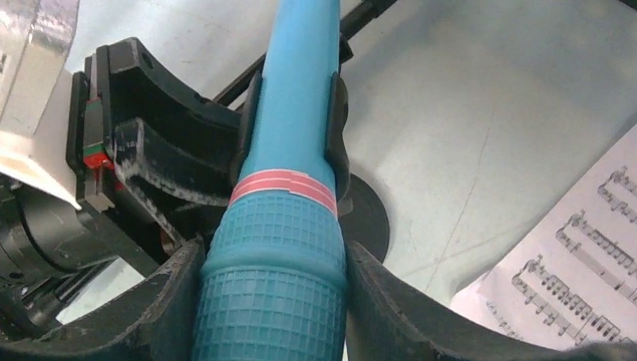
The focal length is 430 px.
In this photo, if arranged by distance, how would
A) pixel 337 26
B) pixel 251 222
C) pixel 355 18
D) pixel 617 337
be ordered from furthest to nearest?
pixel 355 18
pixel 617 337
pixel 337 26
pixel 251 222

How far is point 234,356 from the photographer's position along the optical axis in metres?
0.101

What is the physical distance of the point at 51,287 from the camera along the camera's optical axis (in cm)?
30.5

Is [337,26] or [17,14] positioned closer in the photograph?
[17,14]

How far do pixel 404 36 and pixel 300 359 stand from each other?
14.94 inches

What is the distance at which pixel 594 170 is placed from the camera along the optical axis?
0.367 metres

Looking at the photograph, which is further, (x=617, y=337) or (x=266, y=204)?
(x=617, y=337)

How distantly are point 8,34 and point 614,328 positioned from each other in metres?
0.390

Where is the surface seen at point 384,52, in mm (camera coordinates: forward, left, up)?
(420, -61, 120)

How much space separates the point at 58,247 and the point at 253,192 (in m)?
0.102

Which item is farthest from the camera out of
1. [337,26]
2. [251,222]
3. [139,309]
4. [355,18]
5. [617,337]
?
[355,18]

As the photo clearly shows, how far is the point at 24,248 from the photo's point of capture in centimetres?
17.0

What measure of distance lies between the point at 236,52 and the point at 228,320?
0.363 metres

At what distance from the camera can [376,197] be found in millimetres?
358

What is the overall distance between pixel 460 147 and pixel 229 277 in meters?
0.309

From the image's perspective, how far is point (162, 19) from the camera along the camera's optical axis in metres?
0.445

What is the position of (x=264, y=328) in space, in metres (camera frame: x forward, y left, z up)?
(0.104, 0.013, -0.036)

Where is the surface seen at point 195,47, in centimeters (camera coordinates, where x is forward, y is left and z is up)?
(43.0, 12.4, 13.3)

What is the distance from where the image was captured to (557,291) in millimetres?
332

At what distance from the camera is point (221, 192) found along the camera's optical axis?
17.8 cm

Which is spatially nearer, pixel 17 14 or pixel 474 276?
pixel 17 14

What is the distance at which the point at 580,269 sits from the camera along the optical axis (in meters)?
0.338
